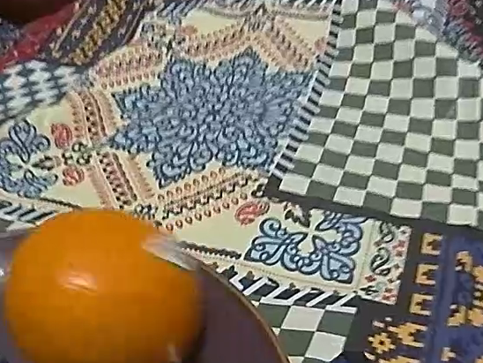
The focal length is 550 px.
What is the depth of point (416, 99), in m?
0.304
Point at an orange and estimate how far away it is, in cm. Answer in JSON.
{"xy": [100, 292], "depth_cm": 16.9}
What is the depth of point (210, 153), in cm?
30.7
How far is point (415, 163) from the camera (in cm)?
27.6
